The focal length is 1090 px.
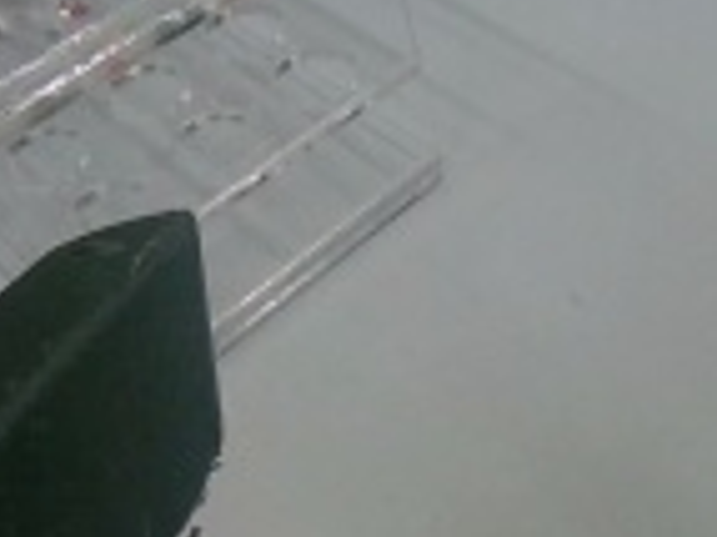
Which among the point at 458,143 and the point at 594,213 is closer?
the point at 594,213

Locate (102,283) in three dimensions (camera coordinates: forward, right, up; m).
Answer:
(0.088, -0.019, -0.001)

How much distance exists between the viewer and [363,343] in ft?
0.714

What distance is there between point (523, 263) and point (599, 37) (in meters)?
0.072

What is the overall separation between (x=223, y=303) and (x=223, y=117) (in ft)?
0.137

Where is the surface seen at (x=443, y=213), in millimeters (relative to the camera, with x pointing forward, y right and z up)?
(235, 19, 12)

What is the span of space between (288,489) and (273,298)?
0.145ft

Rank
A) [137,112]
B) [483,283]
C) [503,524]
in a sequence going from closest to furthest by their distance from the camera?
[503,524]
[483,283]
[137,112]

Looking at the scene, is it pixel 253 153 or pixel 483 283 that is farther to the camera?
pixel 253 153

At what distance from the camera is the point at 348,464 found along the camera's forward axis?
7.90 inches

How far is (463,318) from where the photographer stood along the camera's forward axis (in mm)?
216

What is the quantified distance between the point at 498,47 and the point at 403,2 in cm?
3.2

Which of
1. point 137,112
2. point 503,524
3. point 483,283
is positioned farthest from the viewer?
point 137,112

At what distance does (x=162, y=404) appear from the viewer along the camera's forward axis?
91 millimetres

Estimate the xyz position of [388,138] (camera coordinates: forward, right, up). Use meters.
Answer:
(0.251, 0.008, 0.030)

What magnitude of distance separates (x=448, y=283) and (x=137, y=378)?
14.0 centimetres

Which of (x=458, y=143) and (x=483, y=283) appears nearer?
(x=483, y=283)

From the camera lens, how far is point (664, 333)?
20.3cm

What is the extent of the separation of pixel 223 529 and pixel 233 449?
0.016 meters

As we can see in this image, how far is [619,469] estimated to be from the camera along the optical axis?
0.187 meters

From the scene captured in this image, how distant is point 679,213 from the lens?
0.725 ft

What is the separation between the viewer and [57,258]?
9.3 centimetres

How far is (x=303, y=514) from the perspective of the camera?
0.644ft
